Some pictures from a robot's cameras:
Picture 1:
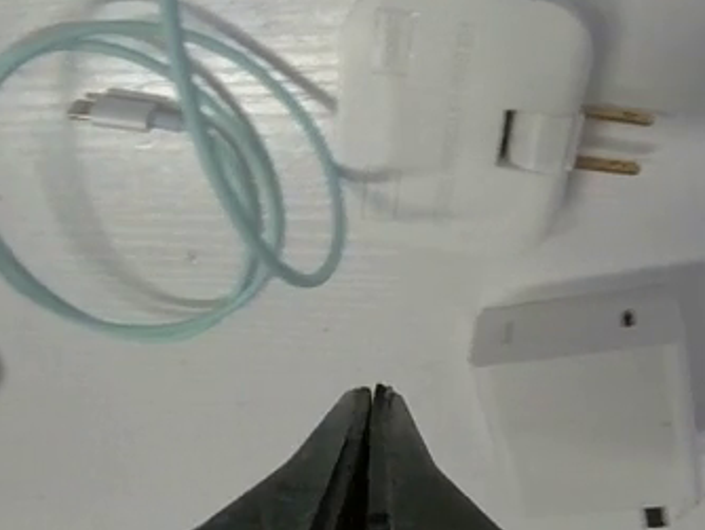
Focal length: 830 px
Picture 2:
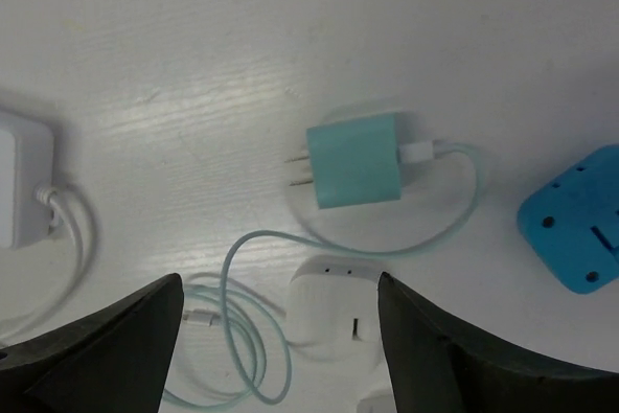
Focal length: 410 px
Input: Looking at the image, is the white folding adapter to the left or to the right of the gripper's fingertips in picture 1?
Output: right
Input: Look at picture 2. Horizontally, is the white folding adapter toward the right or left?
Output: left
